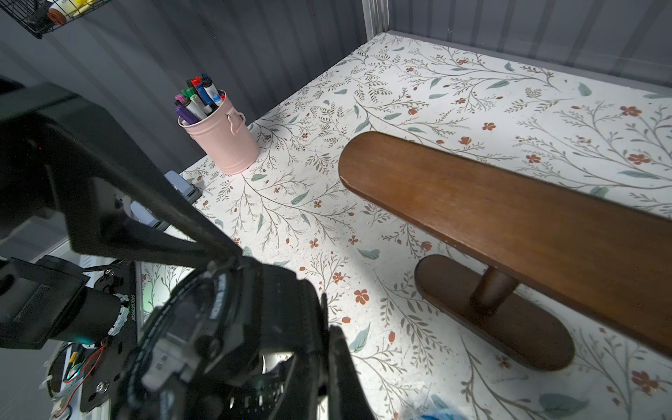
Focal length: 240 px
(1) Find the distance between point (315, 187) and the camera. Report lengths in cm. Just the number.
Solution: 38.1
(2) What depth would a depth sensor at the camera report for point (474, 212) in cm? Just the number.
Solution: 12.6
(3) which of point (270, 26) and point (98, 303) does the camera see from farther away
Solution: point (270, 26)
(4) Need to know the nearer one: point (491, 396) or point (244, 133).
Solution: point (491, 396)
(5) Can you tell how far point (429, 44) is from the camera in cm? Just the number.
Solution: 50.5
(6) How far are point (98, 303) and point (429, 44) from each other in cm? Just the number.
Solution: 71.9
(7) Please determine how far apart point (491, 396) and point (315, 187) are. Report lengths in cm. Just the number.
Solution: 29.8
